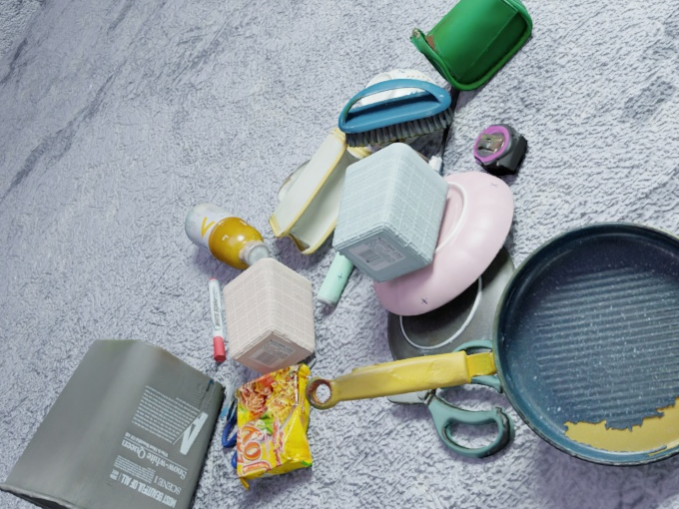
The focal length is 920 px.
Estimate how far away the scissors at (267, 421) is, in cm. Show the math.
Edge pixels: (271, 373), (271, 476)
True size across the view ≈ 12.8 cm
Size in the image = 476 - 373 = 103 px
Distance from the camera = focal length × true size / size in the image = 920 × 12.8 / 103 = 114.3 cm
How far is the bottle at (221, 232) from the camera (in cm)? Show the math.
Edge pixels: (194, 207), (268, 256)
True size across the view ≈ 12.9 cm
Size in the image = √((268 - 194)² + (256 - 207)²) = 89 px
Distance from the camera = focal length × true size / size in the image = 920 × 12.9 / 89 = 133.3 cm
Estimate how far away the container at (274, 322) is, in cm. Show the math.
Edge pixels: (267, 257), (267, 373)
True size across the view ≈ 14.4 cm
Size in the image = 373 - 257 = 116 px
Distance from the camera = focal length × true size / size in the image = 920 × 14.4 / 116 = 114.2 cm
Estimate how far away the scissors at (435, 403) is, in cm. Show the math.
Edge pixels: (399, 404), (489, 340)
True size across the view ≈ 11.0 cm
Size in the image = √((489 - 399)² + (404 - 340)²) = 110 px
Distance from the camera = focal length × true size / size in the image = 920 × 11.0 / 110 = 92.0 cm
